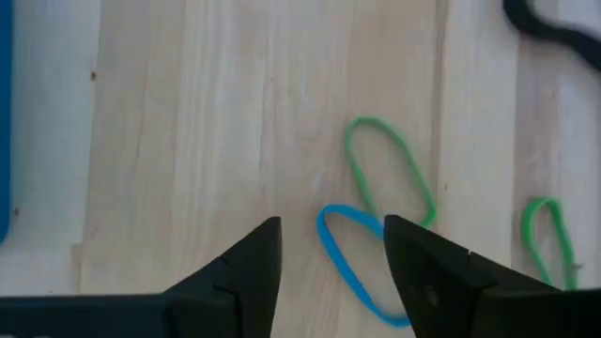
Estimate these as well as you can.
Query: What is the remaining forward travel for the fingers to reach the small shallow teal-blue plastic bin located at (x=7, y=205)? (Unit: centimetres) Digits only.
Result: 4.7
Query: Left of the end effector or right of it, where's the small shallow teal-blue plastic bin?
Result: left
